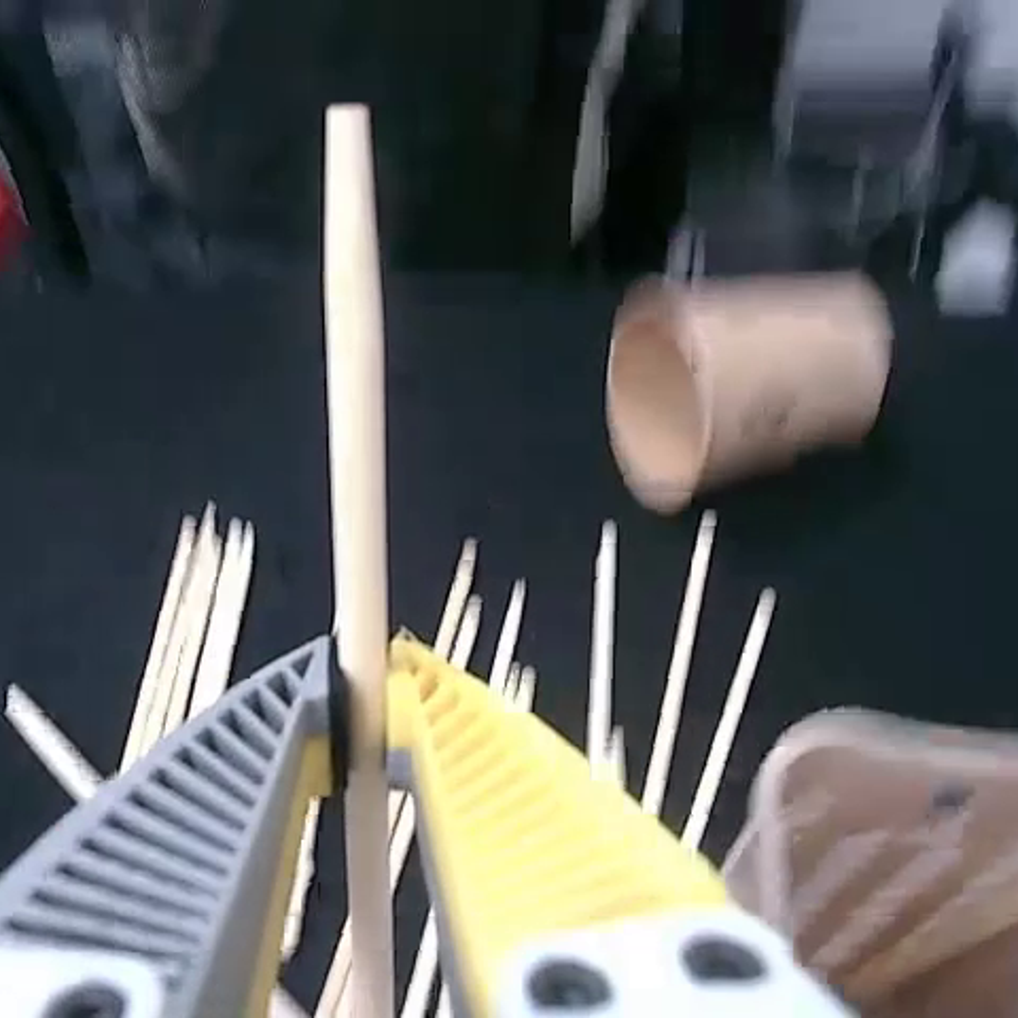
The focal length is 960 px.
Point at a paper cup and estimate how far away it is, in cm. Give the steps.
Position in the image: (739, 401)
Opposite edges: (605, 397), (884, 387)
Size in pixels = sqrt((884 - 605)**2 + (397 - 387)**2) = 279 px
Real size ~ 10.6 cm
Distance = focal length * real size / size in pixels = 960 * 10.6 / 279 = 36.5 cm
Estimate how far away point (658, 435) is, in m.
0.40
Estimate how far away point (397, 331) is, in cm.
49.8
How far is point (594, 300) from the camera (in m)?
0.49
